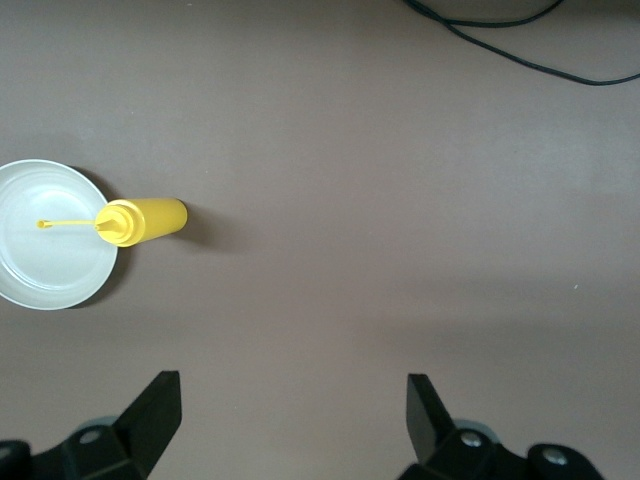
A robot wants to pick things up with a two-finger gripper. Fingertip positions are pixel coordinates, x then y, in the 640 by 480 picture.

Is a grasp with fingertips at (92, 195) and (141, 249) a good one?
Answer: Yes

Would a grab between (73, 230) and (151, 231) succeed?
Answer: Yes

